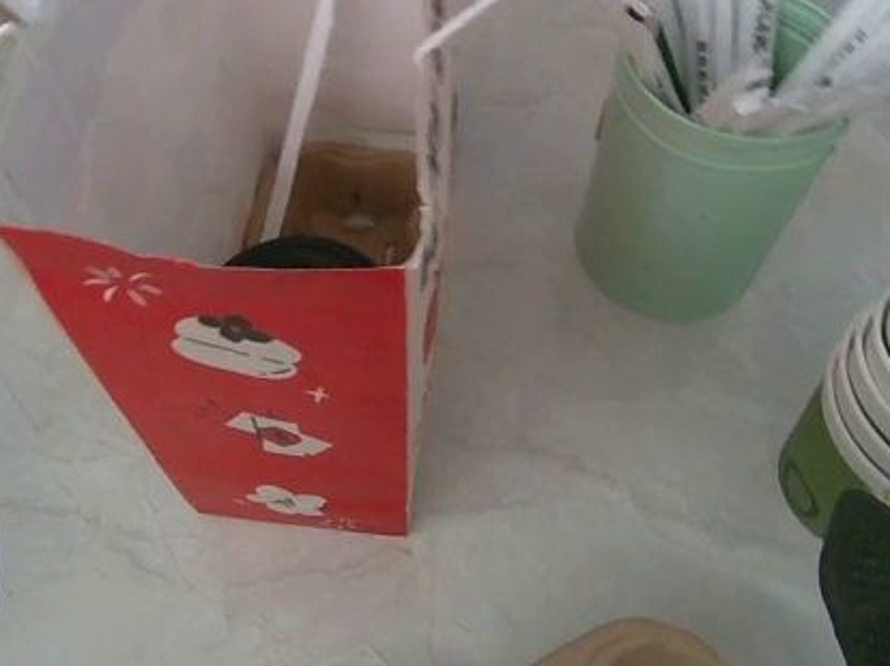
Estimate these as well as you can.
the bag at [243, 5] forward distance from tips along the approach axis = 35 cm.
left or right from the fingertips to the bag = Left.
